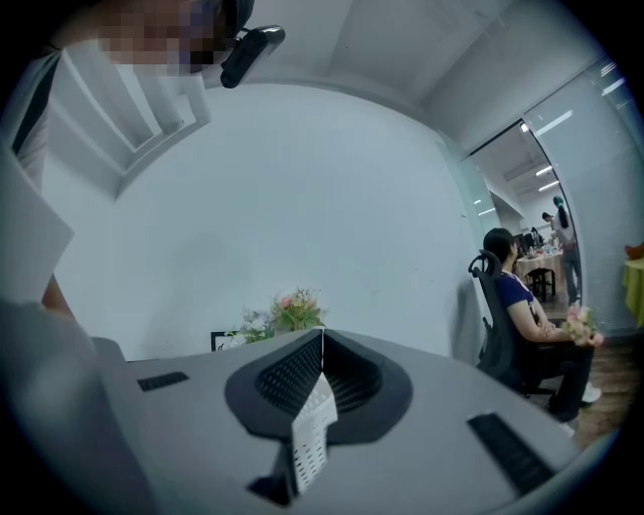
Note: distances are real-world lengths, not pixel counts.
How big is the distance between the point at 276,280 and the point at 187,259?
1.058 ft

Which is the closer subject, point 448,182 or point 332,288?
point 332,288

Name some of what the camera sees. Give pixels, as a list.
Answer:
- seated person [523, 311]

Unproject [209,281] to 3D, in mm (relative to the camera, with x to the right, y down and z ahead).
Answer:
(-373, 83, 430)

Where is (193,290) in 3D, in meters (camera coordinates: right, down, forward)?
(-0.430, 0.114, 0.409)

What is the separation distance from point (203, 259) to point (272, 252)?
0.239 m

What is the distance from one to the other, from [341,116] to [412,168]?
1.768ft

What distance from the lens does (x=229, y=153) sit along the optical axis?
51.1 cm

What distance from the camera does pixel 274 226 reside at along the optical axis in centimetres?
52.0

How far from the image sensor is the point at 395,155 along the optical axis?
774 millimetres

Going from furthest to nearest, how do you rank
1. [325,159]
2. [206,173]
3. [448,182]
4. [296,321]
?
[448,182] → [325,159] → [206,173] → [296,321]

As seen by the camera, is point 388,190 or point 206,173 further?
point 388,190

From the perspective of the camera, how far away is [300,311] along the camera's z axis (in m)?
0.402

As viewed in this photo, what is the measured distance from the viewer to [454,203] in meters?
0.883

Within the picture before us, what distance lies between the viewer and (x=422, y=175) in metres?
0.813

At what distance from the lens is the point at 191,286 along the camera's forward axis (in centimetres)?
40.9

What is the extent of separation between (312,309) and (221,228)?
1.339 feet

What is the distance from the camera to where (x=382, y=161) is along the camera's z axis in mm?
726
